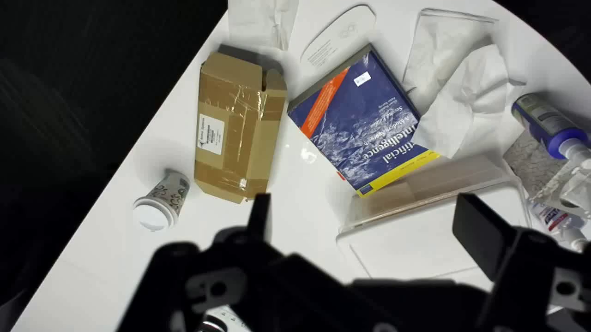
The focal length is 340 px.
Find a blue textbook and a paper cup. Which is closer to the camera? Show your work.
Blue textbook: at (353, 112), depth ≈ 60.3 cm
Paper cup: at (157, 206), depth ≈ 67.0 cm
Compare the depths: 60.3 < 67.0
Closer: blue textbook
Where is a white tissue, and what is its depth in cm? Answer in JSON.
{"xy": [460, 119], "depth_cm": 58.3}
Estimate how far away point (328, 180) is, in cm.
73.8
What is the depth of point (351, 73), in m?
0.566
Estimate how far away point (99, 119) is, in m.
1.711
